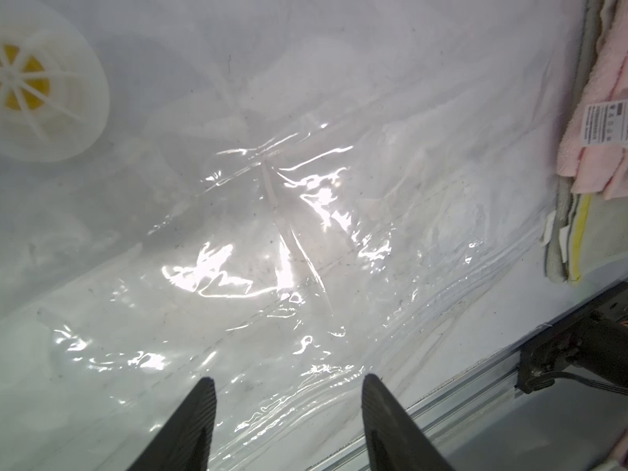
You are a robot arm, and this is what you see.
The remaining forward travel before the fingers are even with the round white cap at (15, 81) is five centimetres.
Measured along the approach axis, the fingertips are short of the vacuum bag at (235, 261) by seven centimetres.
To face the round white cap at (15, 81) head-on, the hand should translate ten centimetres to the left and nine centimetres up.
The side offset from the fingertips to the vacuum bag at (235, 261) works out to two centimetres to the left.
